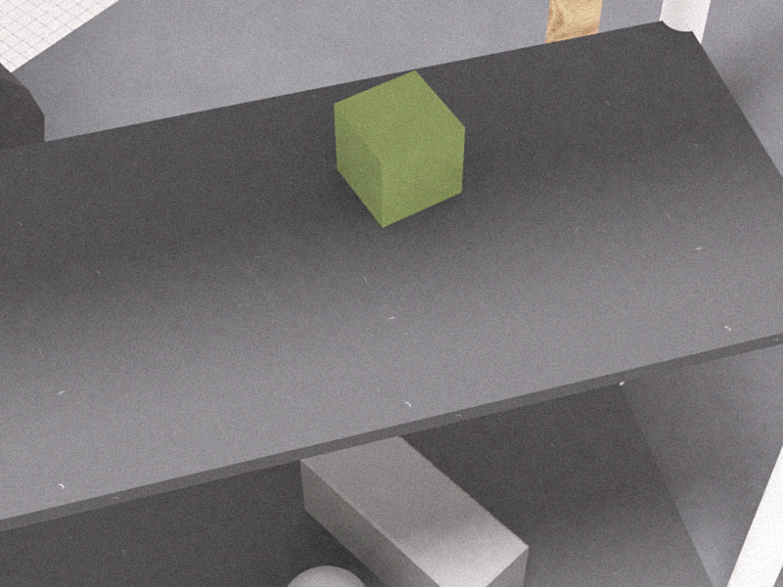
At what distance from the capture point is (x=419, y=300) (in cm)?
47.3

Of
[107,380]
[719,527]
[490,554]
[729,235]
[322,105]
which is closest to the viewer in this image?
[107,380]

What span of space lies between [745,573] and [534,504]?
12.4 centimetres

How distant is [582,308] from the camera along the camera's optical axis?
47.1cm

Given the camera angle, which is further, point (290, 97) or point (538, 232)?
point (290, 97)

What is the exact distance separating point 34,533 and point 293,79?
0.341 m

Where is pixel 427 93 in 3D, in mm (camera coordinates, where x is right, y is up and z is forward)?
(12, 68, 488)

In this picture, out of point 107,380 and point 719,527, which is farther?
point 719,527

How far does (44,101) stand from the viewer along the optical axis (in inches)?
34.69

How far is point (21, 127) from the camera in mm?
615

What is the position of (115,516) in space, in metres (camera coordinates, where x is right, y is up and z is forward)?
(-0.134, -0.108, 0.694)

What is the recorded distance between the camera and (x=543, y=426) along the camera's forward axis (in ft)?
2.378

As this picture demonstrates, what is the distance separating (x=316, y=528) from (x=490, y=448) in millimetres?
97

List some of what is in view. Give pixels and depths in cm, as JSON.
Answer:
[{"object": "cube", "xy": [399, 148], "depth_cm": 47.2}]

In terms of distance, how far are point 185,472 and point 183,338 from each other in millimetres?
51

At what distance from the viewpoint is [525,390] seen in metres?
0.451

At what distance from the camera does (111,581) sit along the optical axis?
2.204ft

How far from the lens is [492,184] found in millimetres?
505
